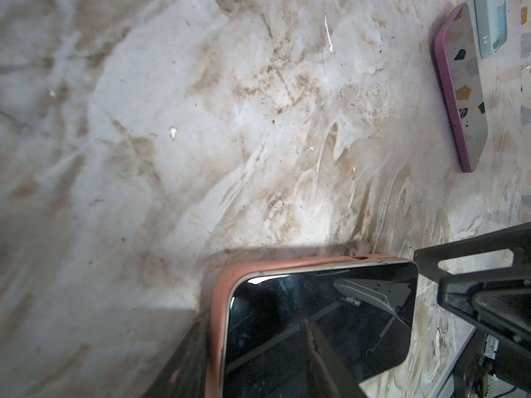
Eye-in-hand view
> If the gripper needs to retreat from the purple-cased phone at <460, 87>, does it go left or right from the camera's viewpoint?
left
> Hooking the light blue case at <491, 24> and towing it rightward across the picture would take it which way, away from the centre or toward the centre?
away from the centre
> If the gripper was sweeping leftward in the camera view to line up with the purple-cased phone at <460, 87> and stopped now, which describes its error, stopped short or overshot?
overshot
